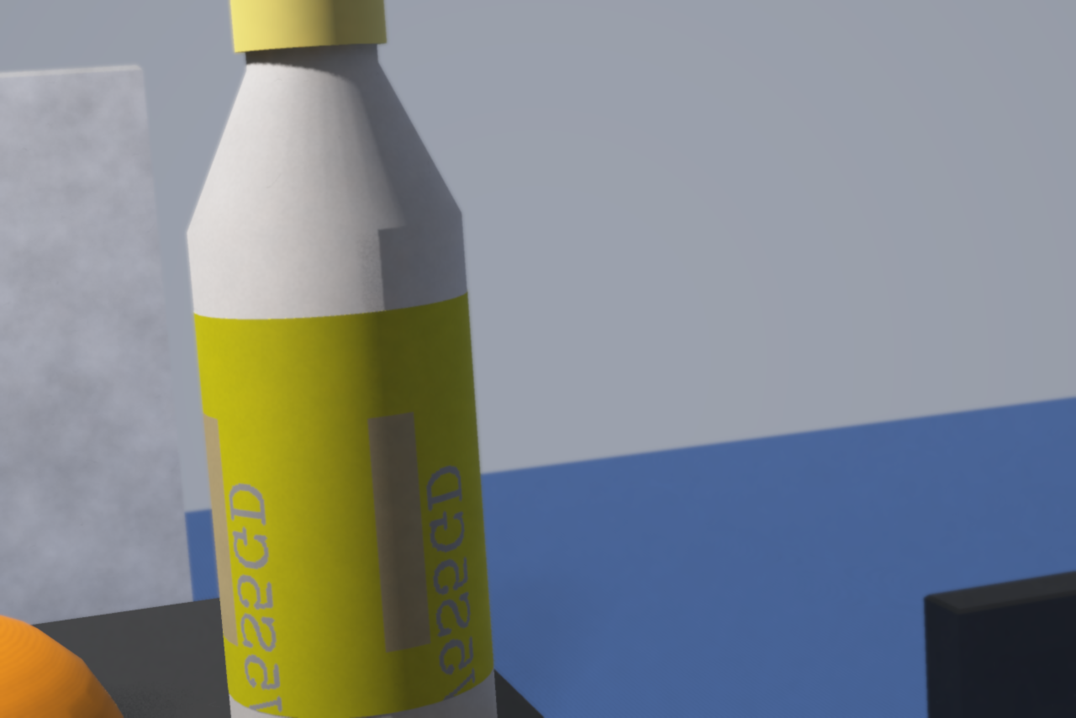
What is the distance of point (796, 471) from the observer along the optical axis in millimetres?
4780

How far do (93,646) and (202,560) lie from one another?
3.858m

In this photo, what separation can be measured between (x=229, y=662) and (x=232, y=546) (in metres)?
0.027

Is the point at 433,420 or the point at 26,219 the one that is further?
the point at 26,219

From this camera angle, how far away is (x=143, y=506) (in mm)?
1472

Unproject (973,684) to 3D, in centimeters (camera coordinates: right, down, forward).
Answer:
(44.5, 33.3, 190.2)

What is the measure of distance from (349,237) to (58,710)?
0.386 feet

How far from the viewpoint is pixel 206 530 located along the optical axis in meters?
4.549

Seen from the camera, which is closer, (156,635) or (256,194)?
(256,194)

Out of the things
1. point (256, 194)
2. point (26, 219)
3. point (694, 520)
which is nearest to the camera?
point (256, 194)

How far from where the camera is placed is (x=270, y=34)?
35.3 cm

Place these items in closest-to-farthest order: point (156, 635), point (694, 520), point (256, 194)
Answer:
point (256, 194)
point (156, 635)
point (694, 520)

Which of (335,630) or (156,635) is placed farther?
(156,635)

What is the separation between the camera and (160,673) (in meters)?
0.445

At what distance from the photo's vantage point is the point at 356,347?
0.349 m

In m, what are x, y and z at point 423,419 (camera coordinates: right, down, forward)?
(-0.022, 0.012, 0.357)

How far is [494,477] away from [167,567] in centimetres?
346.8

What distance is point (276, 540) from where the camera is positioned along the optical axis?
1.169 ft

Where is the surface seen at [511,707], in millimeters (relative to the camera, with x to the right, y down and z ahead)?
(-6, 76, 404)

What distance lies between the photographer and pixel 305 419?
0.351m

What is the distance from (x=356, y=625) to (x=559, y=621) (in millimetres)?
3268

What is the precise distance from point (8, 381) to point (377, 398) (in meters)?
1.141

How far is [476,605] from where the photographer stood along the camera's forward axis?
373 mm
